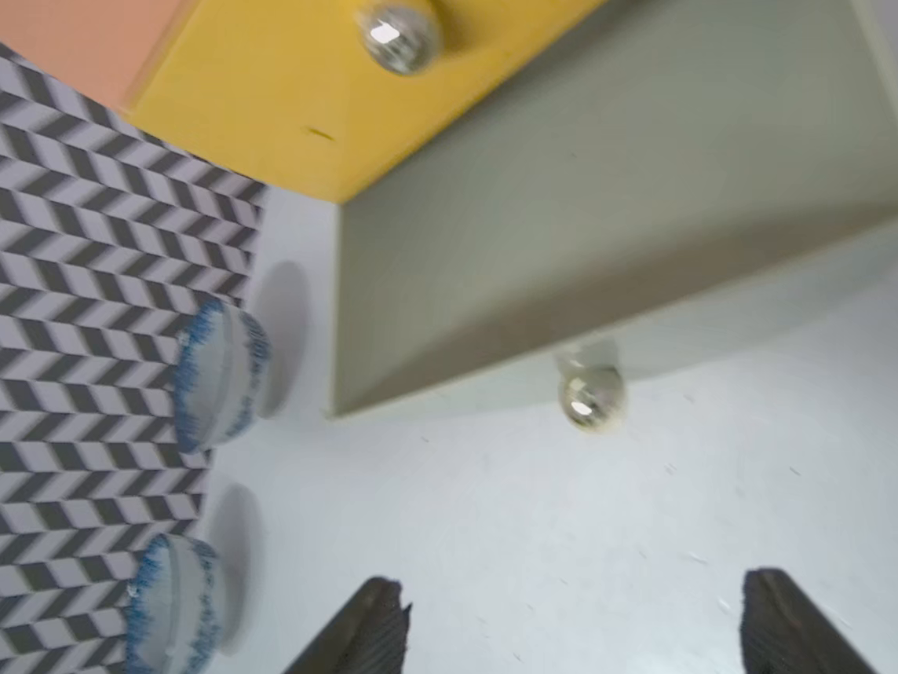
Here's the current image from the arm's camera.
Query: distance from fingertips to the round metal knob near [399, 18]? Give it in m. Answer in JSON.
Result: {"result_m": 0.12}
